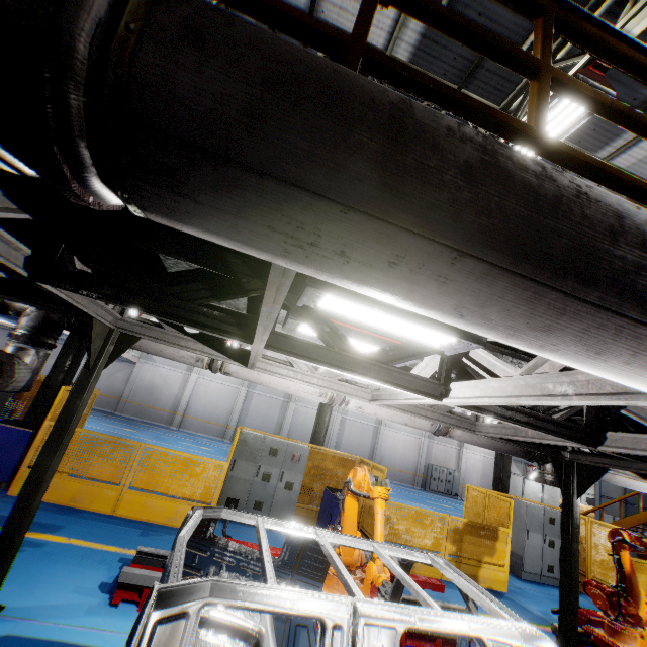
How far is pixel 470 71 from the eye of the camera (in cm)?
555

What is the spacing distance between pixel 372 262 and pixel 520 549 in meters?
13.7

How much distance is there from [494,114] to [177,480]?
27.8 feet

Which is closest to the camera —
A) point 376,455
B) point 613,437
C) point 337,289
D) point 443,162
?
point 443,162

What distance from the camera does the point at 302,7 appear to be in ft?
17.6

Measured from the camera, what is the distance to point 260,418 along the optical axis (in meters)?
25.3

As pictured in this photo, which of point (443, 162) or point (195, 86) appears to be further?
point (443, 162)

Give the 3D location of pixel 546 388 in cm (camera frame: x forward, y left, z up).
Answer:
(228, -157, -46)

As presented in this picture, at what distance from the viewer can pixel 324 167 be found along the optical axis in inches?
25.4

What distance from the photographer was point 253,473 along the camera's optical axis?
8.89 meters

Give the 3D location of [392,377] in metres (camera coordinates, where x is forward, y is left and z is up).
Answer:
(3.31, -0.71, -0.55)

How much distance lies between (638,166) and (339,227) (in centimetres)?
894

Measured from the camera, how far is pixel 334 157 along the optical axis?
64cm

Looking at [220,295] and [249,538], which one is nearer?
[220,295]

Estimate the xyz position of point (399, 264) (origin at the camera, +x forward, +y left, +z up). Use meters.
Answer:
(0.75, -0.18, 0.14)

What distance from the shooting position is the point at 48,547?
514 centimetres

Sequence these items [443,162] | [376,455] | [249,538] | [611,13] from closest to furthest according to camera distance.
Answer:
1. [443,162]
2. [611,13]
3. [249,538]
4. [376,455]

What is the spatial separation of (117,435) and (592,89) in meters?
19.2

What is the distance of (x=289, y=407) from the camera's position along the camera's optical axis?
25.8 metres

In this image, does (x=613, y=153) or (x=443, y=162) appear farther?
(x=613, y=153)

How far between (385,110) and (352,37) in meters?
1.14

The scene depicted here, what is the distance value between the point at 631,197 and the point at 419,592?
3059 millimetres

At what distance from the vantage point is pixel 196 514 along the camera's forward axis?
3098 mm
